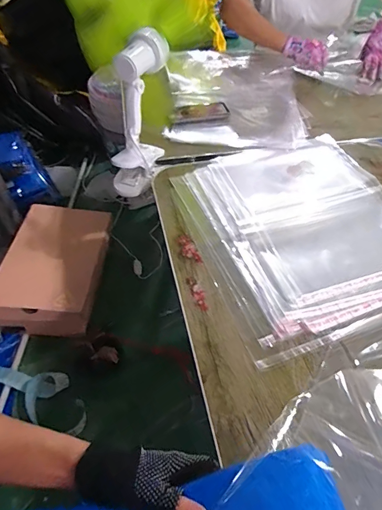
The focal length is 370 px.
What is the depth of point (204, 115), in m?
0.95
